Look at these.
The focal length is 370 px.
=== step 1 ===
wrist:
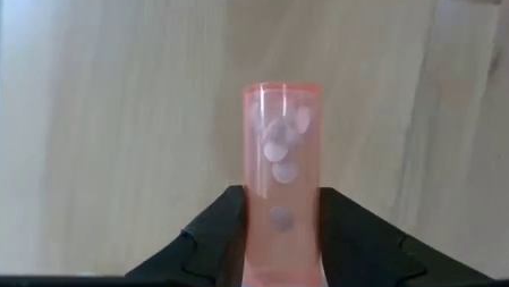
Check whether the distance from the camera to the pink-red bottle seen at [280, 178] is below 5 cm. no
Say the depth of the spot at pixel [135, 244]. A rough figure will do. Its depth is about 17 cm.
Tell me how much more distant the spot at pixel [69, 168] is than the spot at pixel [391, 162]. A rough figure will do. 3 cm farther.
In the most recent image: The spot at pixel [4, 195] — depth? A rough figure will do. 19 cm from the camera.
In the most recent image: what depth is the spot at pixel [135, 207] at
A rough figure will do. I'd say 17 cm.
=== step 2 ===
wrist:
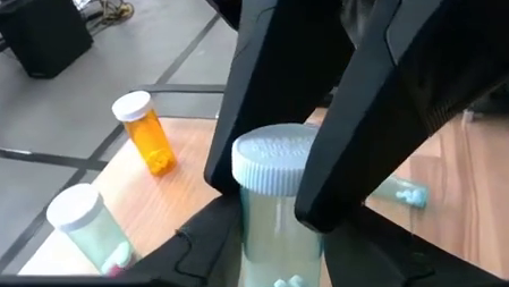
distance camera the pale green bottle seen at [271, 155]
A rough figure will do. Roughly 9 cm from the viewpoint.
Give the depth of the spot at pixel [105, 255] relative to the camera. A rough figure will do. Somewhere near 21 cm.
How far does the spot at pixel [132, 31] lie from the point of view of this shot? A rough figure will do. It's 343 cm away.
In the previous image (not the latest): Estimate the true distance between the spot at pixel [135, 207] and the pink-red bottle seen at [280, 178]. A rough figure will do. Somewhere around 9 cm.
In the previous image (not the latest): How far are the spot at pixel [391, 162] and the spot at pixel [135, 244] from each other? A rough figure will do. I'd say 12 cm.
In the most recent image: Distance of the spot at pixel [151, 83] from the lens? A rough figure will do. It's about 259 cm away.
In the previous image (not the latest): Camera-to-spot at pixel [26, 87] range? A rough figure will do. It's roughly 18 cm from the lens.
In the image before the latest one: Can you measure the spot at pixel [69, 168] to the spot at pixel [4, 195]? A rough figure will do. Straight line: 4 cm.
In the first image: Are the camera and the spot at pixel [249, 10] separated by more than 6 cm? yes
